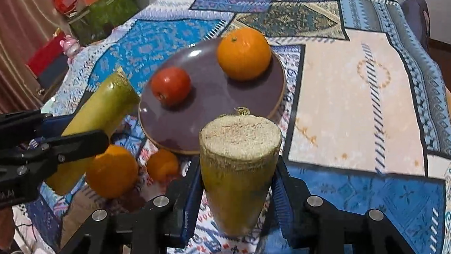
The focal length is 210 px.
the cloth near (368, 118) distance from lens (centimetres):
20.8
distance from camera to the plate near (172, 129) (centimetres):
24.7
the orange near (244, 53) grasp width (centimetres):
6.3
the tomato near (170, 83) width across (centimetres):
5.1
